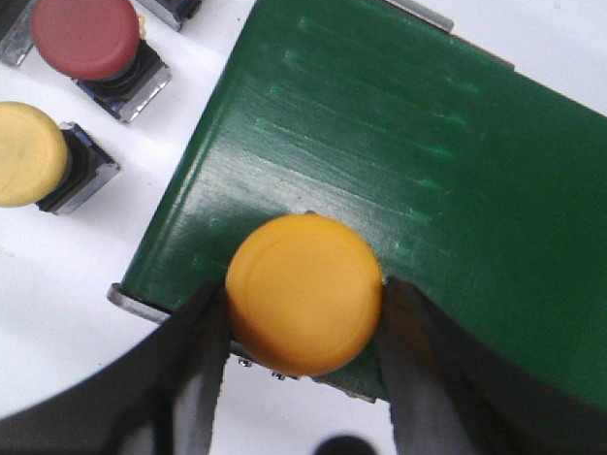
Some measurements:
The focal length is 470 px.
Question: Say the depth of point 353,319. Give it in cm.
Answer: 12.2 cm

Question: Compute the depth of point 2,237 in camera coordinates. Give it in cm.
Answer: 24.1 cm

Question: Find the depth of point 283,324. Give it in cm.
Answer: 12.1 cm

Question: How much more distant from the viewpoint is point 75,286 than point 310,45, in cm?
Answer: 5.6 cm

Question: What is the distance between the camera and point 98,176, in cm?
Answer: 22.6 cm

